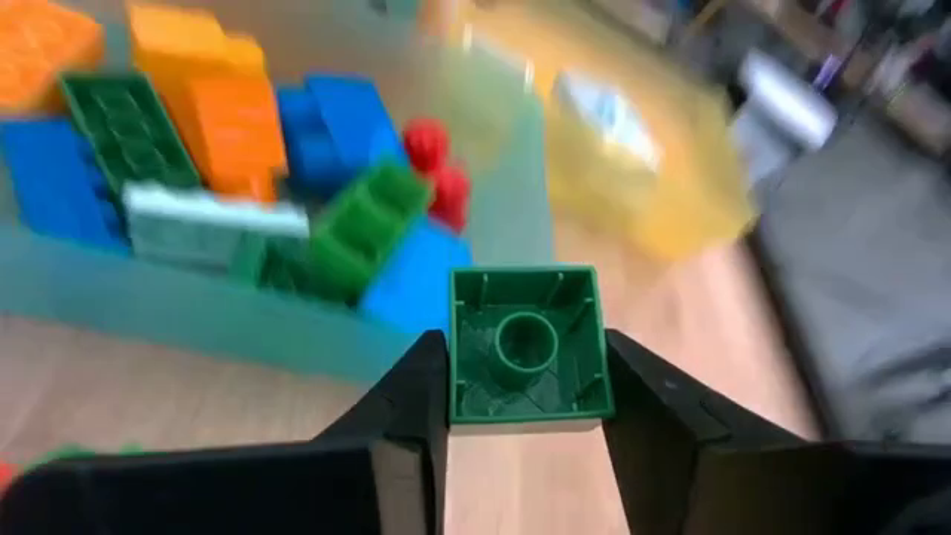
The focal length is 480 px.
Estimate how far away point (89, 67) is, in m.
0.21
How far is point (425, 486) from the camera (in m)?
0.07
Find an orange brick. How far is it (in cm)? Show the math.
Pixel: (232, 135)
Edges: (234, 76), (234, 195)
Apparent size = 195 - 76 = 119 px
Real size ≈ 5.1 cm
Depth = focal length * real size / apparent size = 480 * 5.1 / 119 = 20.6 cm
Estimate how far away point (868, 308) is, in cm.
259.5
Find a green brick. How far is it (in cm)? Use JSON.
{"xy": [529, 378], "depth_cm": 9.9}
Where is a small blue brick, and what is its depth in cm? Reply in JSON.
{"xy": [61, 187], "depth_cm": 16.1}
